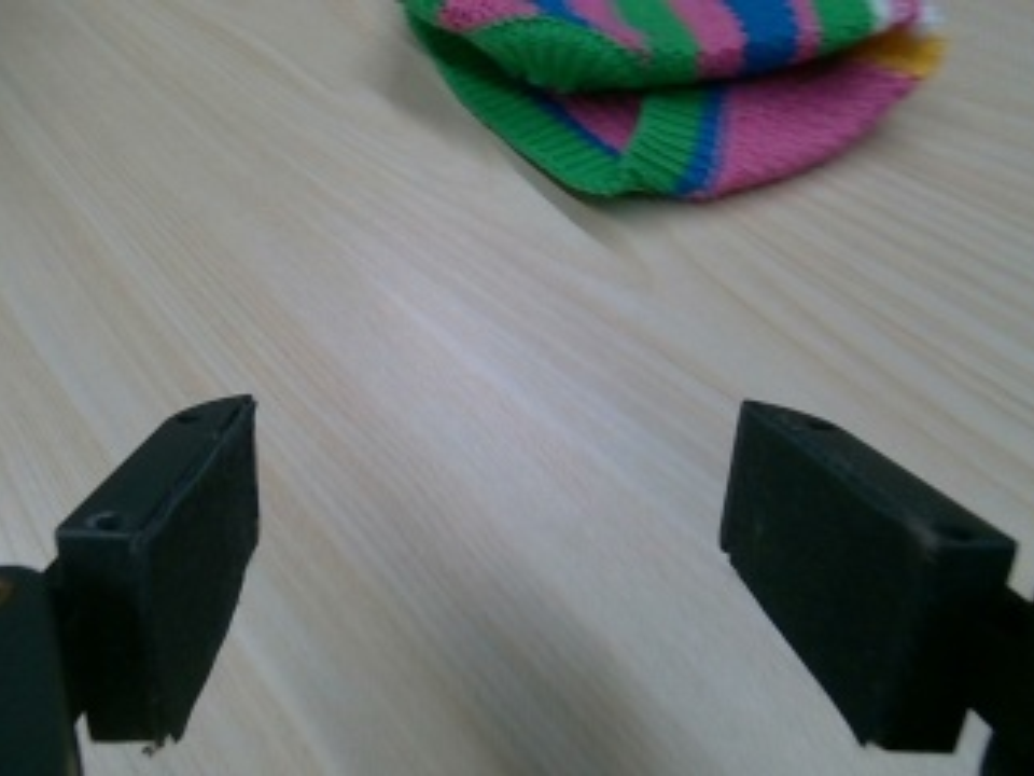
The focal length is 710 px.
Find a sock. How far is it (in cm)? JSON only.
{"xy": [676, 98], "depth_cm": 20.8}
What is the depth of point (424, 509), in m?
0.157
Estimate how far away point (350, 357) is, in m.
0.181
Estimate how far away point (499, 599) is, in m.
0.145
